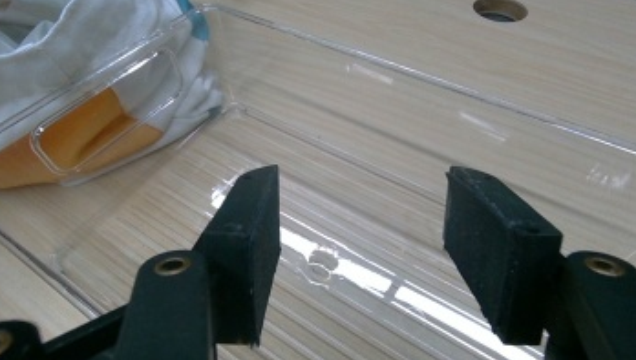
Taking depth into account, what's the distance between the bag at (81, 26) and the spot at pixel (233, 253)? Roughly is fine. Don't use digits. One hundred sixty-nine millimetres.
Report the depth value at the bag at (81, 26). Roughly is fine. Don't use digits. One hundred eighty-five millimetres.
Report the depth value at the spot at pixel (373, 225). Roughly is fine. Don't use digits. Two hundred twenty-two millimetres.
